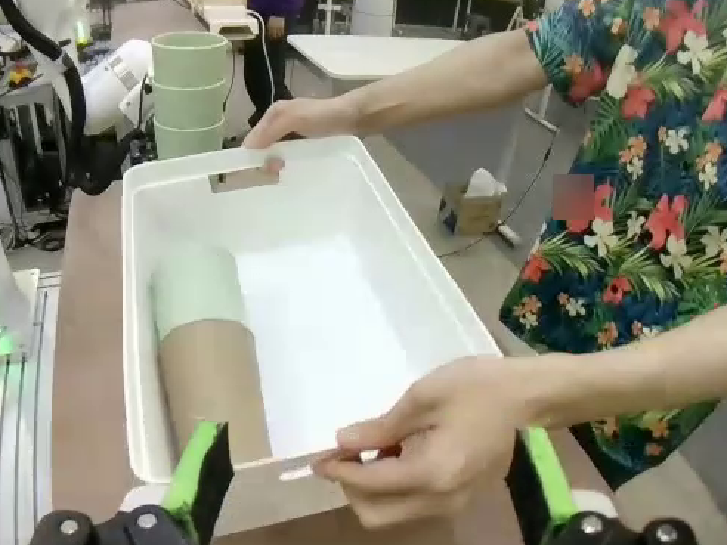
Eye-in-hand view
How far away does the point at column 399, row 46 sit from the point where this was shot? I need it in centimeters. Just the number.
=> 213.8
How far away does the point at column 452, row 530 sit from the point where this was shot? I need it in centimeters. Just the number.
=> 49.3
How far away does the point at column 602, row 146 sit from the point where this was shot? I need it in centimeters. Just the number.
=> 63.5
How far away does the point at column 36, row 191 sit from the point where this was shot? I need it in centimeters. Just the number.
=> 232.8
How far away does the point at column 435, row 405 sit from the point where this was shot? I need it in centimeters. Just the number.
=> 29.9
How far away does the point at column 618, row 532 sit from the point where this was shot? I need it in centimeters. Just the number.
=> 8.9
